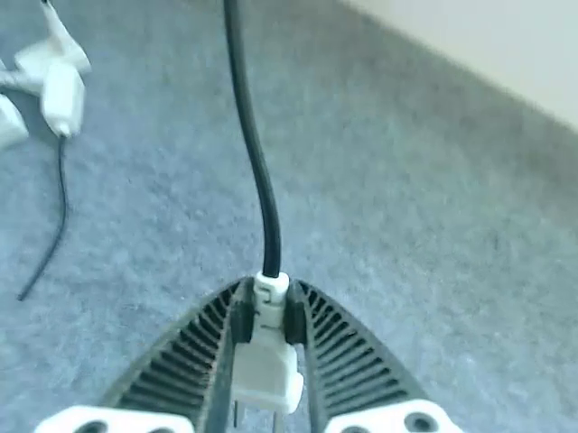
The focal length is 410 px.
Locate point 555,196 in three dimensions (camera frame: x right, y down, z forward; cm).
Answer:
(21.9, -1.8, 34.9)

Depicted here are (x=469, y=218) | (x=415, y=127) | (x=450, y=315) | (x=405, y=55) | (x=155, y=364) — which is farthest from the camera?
(x=405, y=55)

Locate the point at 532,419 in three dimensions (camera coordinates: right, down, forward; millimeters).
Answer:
(148, 128, 258)

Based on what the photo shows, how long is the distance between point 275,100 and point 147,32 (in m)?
0.141

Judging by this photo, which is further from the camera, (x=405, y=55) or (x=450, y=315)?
(x=405, y=55)

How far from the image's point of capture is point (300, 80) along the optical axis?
376mm

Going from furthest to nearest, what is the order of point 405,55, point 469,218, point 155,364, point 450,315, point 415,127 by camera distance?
1. point 405,55
2. point 415,127
3. point 469,218
4. point 450,315
5. point 155,364

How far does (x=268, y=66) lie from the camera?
0.380m

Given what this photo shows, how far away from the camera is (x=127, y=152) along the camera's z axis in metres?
0.318

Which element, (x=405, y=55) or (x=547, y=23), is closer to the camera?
(x=547, y=23)

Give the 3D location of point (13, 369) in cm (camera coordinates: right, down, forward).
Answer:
(-16.8, 9.0, 23.8)

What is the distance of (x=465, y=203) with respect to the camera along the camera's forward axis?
33.3 centimetres

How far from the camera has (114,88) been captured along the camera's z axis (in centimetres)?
34.6

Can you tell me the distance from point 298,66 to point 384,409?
1.172ft

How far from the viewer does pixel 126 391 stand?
0.260 ft

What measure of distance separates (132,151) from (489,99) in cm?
32.9

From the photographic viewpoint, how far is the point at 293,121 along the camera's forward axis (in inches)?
13.88

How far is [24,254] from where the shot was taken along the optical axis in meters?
0.271

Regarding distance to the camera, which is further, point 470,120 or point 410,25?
point 410,25

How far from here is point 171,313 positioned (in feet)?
0.865

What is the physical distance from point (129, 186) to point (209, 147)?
0.068 m

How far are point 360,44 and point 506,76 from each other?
0.145 metres

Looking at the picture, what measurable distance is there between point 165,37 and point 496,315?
0.367 metres
